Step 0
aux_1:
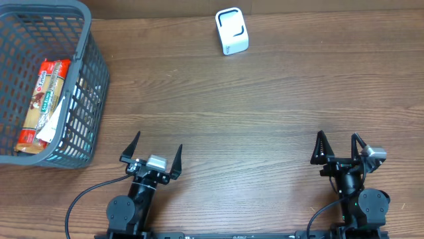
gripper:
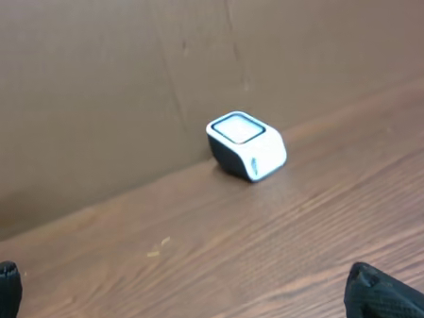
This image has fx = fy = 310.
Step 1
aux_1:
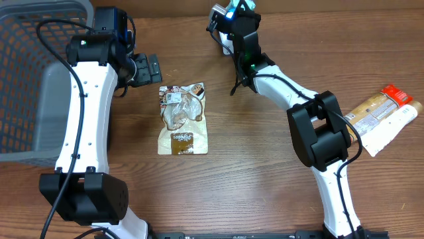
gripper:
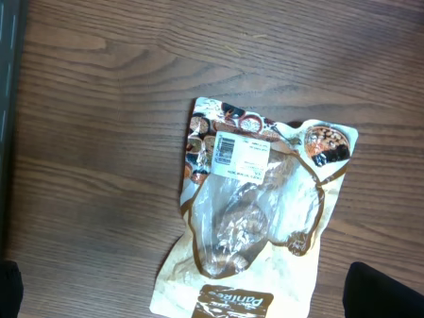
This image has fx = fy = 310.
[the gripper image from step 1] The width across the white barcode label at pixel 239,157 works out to 0.049 m.
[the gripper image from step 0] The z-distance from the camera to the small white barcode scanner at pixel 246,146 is 0.503 m.
